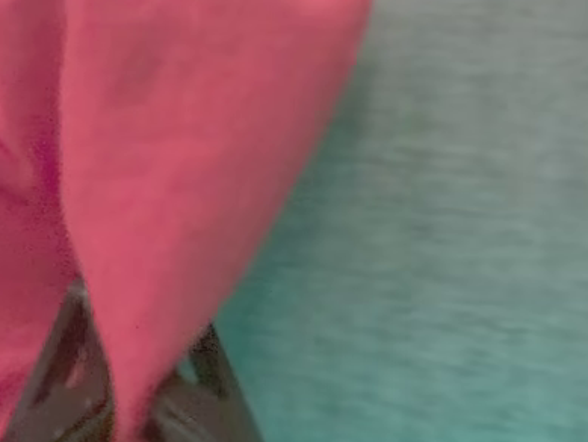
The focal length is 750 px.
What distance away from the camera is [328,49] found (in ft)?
0.32

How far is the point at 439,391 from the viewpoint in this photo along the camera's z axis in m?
0.10

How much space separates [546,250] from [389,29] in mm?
40

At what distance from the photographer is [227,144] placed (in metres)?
0.09

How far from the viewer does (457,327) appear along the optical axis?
101mm

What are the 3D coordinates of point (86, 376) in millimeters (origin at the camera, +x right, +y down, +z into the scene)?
(-23, 17, 80)

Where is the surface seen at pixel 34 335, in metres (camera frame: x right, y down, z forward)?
(-0.034, 0.015, 0.092)

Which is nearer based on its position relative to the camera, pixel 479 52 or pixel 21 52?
pixel 21 52

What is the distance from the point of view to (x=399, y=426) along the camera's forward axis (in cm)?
9.7

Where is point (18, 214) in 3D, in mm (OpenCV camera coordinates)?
(-36, -1, 94)

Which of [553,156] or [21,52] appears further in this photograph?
[553,156]

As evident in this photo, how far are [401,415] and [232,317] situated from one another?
0.03 m

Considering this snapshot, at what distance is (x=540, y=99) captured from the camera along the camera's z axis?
113mm

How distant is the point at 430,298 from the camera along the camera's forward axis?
4.04 inches

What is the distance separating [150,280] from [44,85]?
3.0cm

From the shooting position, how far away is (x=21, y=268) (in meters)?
0.09

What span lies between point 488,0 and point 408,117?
0.075 feet

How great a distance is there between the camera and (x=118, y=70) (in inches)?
3.38

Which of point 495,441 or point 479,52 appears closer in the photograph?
point 495,441

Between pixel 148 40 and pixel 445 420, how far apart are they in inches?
2.31
